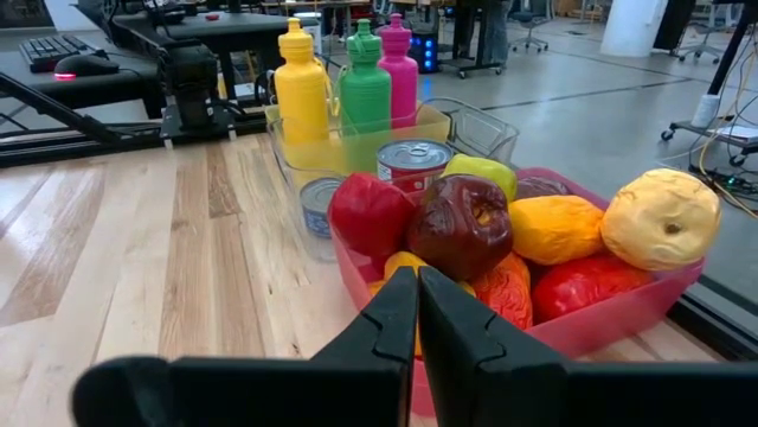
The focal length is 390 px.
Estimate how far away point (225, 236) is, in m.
0.438
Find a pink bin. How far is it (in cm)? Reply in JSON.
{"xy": [577, 333], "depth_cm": 27.3}
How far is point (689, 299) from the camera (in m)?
0.324
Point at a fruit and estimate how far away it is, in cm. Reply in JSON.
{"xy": [661, 218], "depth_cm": 26.8}
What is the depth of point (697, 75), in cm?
480.4
